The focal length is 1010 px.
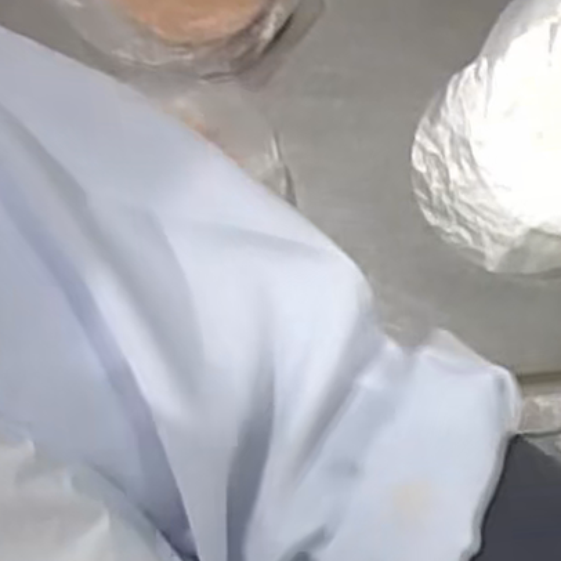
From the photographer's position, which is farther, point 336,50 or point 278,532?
point 336,50

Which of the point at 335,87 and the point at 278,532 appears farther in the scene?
the point at 335,87

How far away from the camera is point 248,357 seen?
0.300 meters

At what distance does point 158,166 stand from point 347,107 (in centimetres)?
28.4

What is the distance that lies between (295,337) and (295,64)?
0.981 feet

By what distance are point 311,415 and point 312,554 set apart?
4.3cm

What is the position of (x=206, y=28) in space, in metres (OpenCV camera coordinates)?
(-0.038, -0.134, 0.555)

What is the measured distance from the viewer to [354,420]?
0.309 meters

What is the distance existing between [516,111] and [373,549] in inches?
12.29

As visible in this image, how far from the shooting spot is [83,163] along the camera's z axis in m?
0.281

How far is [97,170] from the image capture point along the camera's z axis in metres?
0.282

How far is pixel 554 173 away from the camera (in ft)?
1.710

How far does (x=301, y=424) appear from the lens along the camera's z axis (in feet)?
0.997

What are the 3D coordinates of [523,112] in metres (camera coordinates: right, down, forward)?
(0.131, -0.091, 0.537)

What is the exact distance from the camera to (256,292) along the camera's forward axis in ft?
0.973

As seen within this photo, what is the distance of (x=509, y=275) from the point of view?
0.511 meters

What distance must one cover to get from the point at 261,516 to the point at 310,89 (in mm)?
316

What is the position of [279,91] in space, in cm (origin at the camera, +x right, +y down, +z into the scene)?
(0.1, -10.3, 56.4)

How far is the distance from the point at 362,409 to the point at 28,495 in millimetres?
114

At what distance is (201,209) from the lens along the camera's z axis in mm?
289

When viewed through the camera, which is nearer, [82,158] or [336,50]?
[82,158]
